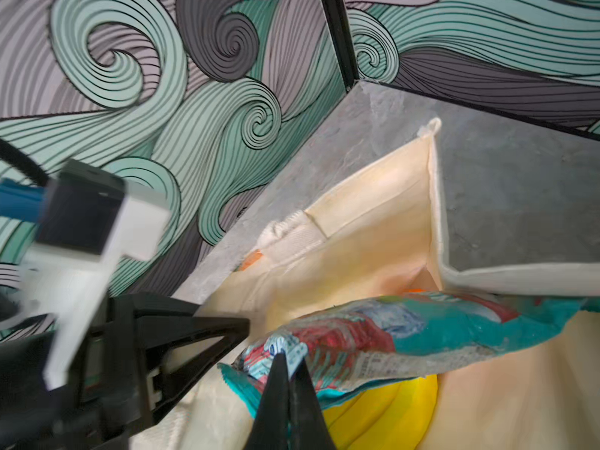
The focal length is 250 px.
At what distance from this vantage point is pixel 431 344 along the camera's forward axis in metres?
0.116

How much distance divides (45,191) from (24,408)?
92 millimetres

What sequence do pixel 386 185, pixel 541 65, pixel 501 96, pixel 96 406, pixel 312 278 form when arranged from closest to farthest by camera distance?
pixel 96 406
pixel 386 185
pixel 312 278
pixel 541 65
pixel 501 96

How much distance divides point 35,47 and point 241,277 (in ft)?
1.310

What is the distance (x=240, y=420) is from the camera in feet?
0.617

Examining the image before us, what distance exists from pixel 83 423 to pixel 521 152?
560 mm

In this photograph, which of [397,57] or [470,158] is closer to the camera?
[470,158]

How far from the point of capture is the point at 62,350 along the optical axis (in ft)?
0.380

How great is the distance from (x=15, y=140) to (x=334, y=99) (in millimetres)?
628

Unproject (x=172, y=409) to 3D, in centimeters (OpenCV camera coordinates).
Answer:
(-9.0, 12.1, 17.5)

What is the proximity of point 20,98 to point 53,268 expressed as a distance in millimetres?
371

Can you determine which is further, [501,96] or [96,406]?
[501,96]

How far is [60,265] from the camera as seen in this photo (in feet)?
0.347

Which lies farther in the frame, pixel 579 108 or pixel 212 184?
pixel 212 184

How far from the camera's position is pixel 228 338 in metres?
0.185

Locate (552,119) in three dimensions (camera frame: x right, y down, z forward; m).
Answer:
(0.398, -0.158, 0.420)

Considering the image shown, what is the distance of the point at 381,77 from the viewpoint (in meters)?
0.601

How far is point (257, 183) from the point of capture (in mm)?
643

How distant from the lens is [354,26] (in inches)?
21.68

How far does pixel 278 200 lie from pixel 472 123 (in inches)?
14.97

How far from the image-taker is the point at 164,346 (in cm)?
14.1

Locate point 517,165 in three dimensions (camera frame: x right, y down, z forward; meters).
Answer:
(0.330, -0.085, 0.402)

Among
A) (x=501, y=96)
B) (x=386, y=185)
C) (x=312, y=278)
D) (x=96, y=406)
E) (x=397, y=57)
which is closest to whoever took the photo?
(x=96, y=406)
